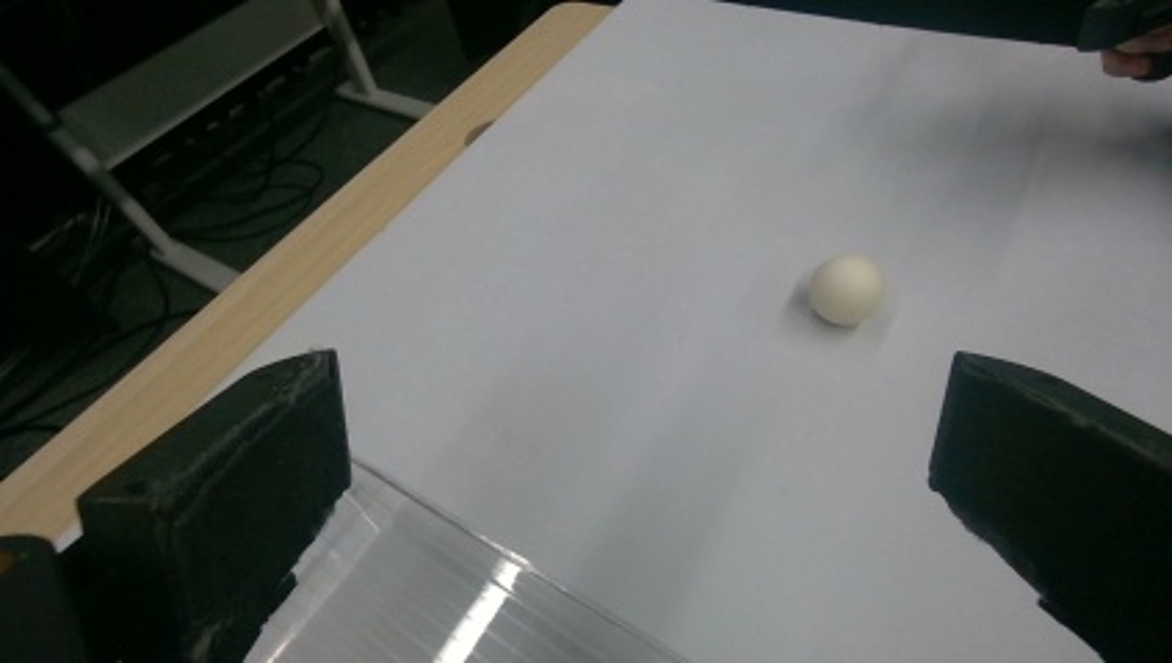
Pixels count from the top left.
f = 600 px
Would you mind estimating how wide the ball at <847, 291> is? Round it.
About 4 centimetres
